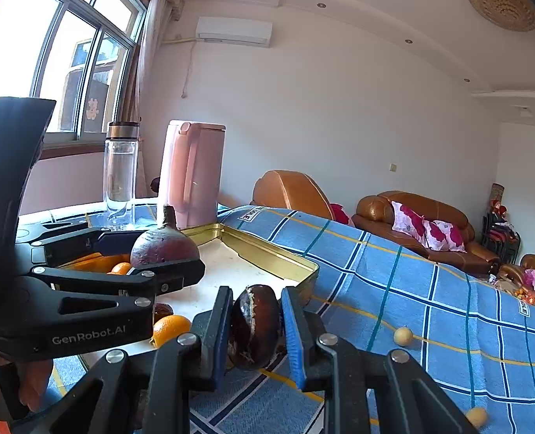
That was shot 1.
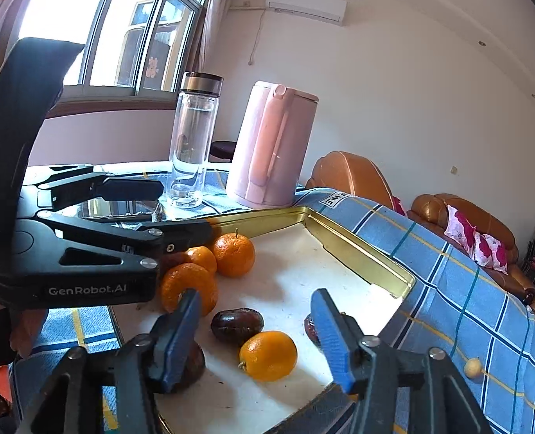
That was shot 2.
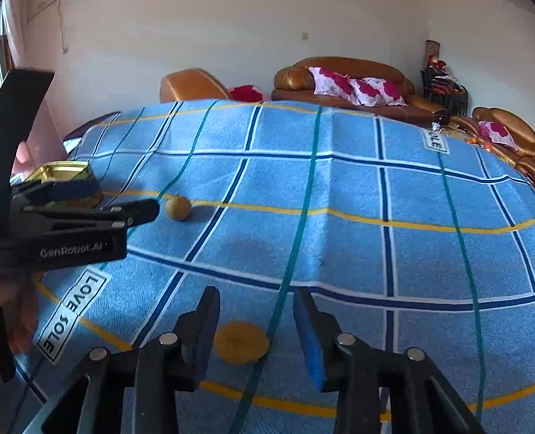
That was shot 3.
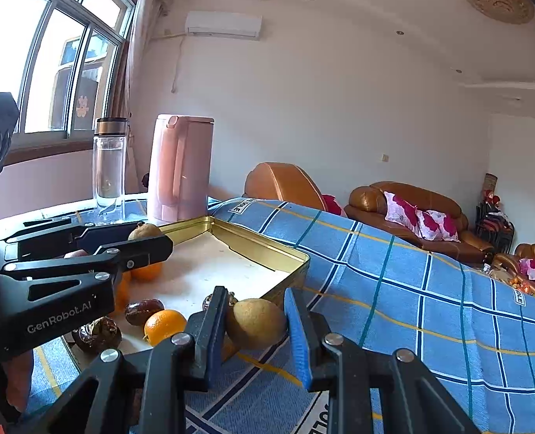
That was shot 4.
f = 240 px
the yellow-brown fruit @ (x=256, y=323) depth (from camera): 10cm
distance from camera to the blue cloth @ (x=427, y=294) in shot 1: 31cm
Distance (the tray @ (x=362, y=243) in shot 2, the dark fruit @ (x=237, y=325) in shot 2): 21cm
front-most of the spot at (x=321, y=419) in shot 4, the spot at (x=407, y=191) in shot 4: the spot at (x=321, y=419) in shot 4
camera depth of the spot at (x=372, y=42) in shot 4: 217cm
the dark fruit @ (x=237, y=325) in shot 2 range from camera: 15cm
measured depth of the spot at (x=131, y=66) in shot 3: 171cm
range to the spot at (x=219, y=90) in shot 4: 222cm
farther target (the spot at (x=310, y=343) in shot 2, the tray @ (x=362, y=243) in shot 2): the tray @ (x=362, y=243) in shot 2
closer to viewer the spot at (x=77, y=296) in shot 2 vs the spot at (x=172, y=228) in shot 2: the spot at (x=77, y=296) in shot 2
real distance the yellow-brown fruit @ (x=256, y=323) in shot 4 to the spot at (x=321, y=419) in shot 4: 12cm
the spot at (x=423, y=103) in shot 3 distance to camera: 235cm
